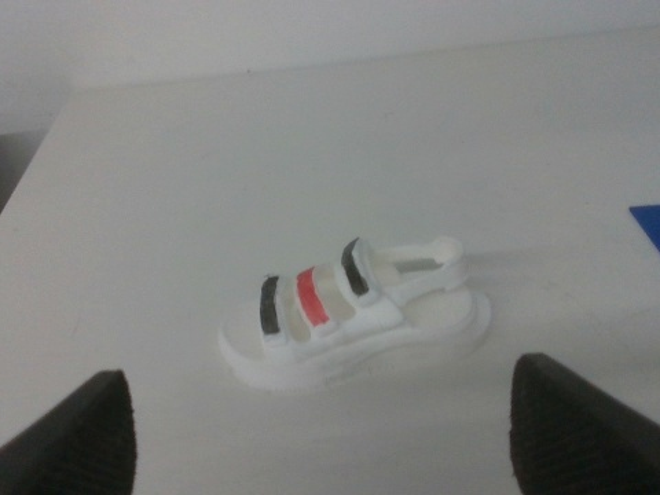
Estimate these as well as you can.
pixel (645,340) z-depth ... 30.9 cm
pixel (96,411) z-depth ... 9.9 cm
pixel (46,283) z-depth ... 38.4 cm
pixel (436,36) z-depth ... 62.0 cm
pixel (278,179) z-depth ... 46.2 cm
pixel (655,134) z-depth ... 46.9 cm
